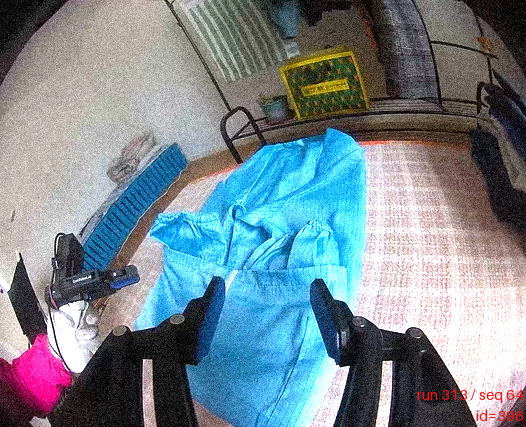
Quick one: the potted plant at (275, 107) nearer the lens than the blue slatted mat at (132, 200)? Yes
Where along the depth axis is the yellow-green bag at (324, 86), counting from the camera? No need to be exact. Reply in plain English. The camera's distance to the yellow-green bag at (324, 86) comes out to 65 centimetres.
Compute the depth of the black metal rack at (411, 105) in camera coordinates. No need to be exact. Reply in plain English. The estimated depth of the black metal rack at (411, 105) from the camera is 60 centimetres.
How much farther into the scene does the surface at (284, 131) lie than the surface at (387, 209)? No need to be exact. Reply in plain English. Relative to the camera, the surface at (284, 131) is deeper than the surface at (387, 209) by 103 centimetres.
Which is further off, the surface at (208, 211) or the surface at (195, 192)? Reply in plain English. Between the surface at (208, 211) and the surface at (195, 192), the one lying at greater depth is the surface at (195, 192).
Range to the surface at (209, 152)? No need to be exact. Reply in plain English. The camera sees the surface at (209, 152) at a depth of 184 centimetres.
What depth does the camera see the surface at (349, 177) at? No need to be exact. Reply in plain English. The surface at (349, 177) is at a depth of 27 centimetres.
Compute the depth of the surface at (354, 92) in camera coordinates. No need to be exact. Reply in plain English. Along the camera's viewing axis, the surface at (354, 92) is 62 centimetres out.
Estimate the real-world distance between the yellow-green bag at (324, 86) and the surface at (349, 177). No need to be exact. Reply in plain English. The yellow-green bag at (324, 86) and the surface at (349, 177) are 63 centimetres apart.
